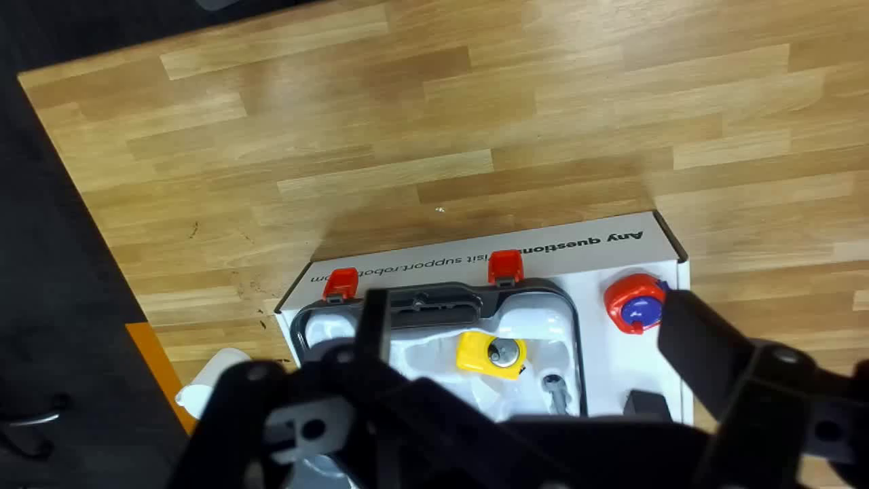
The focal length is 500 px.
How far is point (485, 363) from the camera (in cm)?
47.7
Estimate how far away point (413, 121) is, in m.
0.544
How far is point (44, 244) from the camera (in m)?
1.562
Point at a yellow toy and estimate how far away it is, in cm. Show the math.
Pixel: (472, 354)
Endpoints: (456, 348), (524, 361)
Span in the image = √((524 - 456)² + (361 - 348)²) = 69 px
Actual span ≈ 6.7 cm
Depth = focal length · actual span / span in the image = 500 · 6.7 / 69 = 48.6 cm
